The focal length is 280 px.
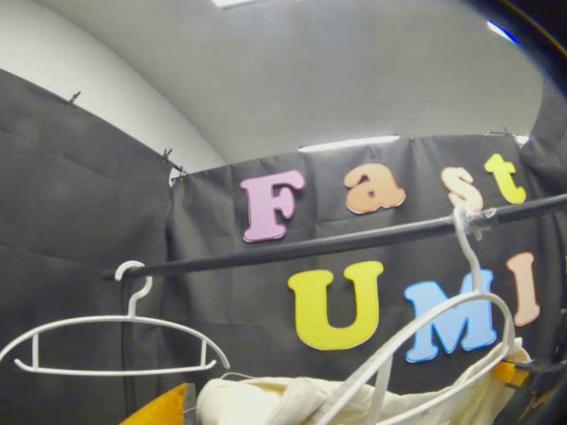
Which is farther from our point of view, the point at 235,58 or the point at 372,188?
the point at 235,58

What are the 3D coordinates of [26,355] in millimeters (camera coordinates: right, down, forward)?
(-649, 426, 373)

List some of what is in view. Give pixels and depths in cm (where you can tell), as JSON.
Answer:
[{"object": "cream garment", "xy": [335, 420]}, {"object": "bare white hanger", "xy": [110, 343]}, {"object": "black rail", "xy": [335, 240], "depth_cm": 27.9}, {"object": "tilted white hanger", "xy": [424, 339]}]

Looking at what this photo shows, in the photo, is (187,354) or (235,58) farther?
(235,58)

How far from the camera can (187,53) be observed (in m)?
1.890

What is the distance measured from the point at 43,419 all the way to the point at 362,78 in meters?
3.026

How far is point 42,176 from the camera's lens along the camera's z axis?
0.637 metres

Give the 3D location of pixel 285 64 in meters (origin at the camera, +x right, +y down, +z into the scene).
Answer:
(0.134, -1.442, 2.034)

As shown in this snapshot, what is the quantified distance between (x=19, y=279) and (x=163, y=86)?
8.091 ft

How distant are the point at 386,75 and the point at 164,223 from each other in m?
2.264

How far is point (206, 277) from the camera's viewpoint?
1.015m

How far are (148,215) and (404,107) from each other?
251.2cm

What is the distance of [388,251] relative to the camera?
0.959 meters

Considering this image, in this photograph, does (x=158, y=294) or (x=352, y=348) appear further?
(x=158, y=294)

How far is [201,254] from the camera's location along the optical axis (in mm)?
1102

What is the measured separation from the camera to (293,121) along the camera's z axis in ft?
9.031

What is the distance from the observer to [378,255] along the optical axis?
96.1 centimetres

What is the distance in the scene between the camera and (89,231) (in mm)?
770
